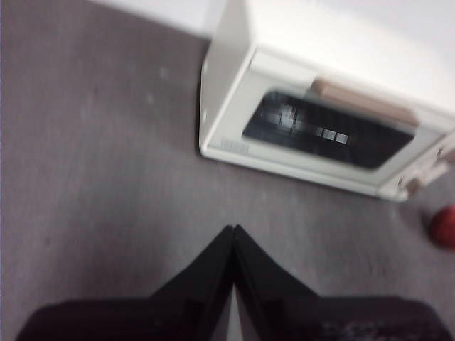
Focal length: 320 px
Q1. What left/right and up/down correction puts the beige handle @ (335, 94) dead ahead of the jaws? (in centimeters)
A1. Right 10.9 cm, then up 2.7 cm

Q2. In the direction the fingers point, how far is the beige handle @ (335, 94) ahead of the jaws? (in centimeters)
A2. 24.6 cm

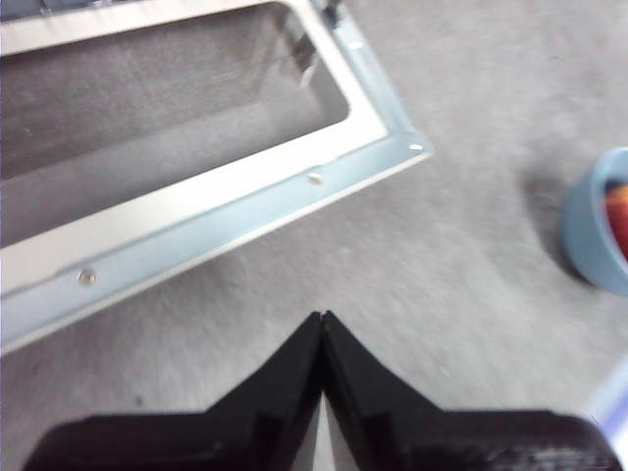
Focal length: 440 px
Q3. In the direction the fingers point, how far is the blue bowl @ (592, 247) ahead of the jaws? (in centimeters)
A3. 19.7 cm

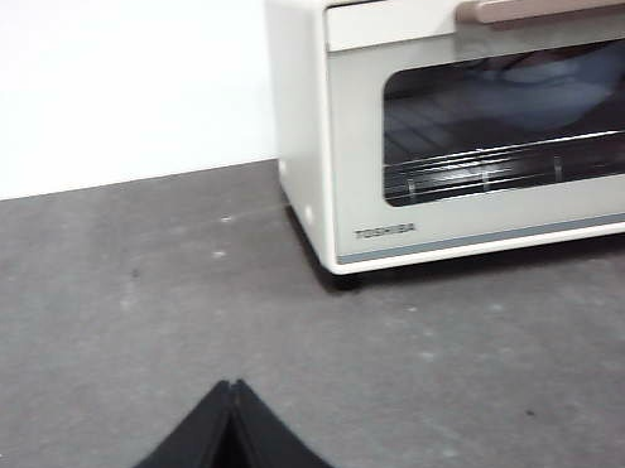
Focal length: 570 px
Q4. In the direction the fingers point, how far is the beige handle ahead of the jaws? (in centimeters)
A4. 23.4 cm

